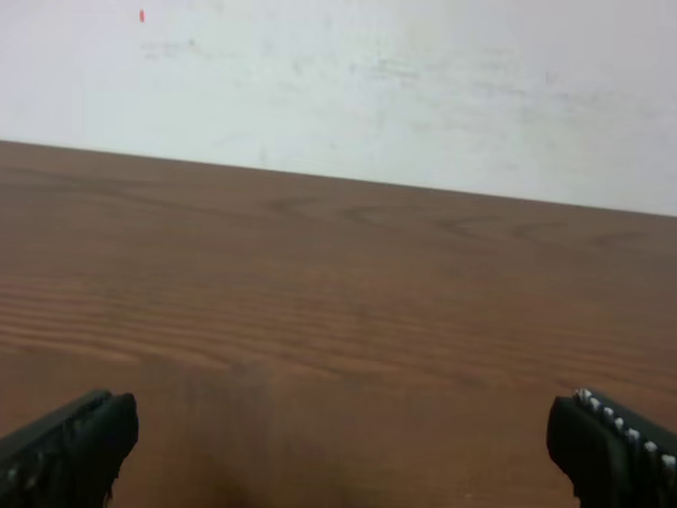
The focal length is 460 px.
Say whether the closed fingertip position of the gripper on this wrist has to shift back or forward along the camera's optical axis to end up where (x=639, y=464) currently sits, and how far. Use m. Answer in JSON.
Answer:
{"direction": "back", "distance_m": 0.023}

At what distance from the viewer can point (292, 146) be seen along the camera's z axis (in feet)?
1.842

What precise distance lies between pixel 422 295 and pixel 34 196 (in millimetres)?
393

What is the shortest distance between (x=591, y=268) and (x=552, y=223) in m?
0.096

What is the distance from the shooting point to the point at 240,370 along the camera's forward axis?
308 millimetres

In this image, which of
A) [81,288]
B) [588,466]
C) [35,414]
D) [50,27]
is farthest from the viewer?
[50,27]

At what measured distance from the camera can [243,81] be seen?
0.522 m

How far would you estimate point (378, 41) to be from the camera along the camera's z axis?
1.651ft

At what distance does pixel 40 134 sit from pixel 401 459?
0.555 meters

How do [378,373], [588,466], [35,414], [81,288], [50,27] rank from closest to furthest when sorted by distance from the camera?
1. [588,466]
2. [35,414]
3. [378,373]
4. [81,288]
5. [50,27]

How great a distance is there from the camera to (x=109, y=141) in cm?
55.8

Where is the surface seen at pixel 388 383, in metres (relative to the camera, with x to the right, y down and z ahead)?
(0.035, 0.089, 0.315)

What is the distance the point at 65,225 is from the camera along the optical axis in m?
0.426

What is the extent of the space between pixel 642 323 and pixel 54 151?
2.171 ft

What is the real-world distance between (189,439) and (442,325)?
8.26 inches

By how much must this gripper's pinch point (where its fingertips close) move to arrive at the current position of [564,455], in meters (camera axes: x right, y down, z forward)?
(0.049, 0.010, 0.003)

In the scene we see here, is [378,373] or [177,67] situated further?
[177,67]

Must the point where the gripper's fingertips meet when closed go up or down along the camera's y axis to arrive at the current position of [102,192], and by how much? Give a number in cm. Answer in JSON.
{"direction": "up", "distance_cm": 9.9}

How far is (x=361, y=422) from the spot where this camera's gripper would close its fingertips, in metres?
0.204

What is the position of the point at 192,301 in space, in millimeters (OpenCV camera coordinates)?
(-114, 37, 359)

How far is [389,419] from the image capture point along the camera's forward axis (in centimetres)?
29.1

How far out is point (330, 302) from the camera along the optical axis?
0.379 meters

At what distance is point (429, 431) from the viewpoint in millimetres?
287

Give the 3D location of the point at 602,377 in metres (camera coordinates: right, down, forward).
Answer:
(0.204, 0.095, 0.346)

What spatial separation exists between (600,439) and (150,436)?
0.245 m

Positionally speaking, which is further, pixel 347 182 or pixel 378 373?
pixel 347 182

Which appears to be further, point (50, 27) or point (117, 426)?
point (50, 27)
